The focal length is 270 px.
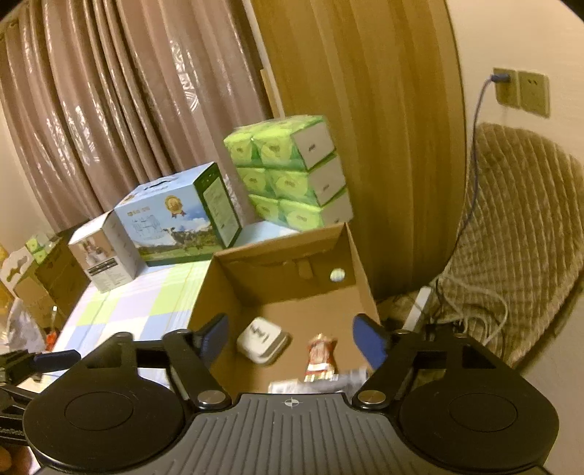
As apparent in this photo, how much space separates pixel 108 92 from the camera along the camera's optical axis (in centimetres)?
104.5

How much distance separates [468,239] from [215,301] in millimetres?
664

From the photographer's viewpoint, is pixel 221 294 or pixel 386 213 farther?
pixel 386 213

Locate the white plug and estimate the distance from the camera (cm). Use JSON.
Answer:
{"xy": [261, 340], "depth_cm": 38.2}

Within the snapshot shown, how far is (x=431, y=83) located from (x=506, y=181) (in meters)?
0.309

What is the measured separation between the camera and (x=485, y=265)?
1.909ft

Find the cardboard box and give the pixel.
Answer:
(360,270)

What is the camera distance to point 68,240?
1.210 meters

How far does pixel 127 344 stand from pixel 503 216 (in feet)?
2.262

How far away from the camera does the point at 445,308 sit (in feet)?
2.286

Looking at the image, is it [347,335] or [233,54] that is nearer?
[347,335]

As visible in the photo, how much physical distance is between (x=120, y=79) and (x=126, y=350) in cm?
160.2

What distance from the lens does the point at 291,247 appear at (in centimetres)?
40.3

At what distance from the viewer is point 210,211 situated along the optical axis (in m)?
0.577

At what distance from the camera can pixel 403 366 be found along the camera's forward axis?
6.9cm

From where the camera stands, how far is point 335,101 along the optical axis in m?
0.560

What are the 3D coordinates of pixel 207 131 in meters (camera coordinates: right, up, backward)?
(-0.428, 0.627, -1.267)

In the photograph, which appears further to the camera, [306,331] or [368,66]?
[368,66]

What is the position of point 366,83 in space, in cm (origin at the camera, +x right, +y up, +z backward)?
(17.8, 39.8, -53.9)
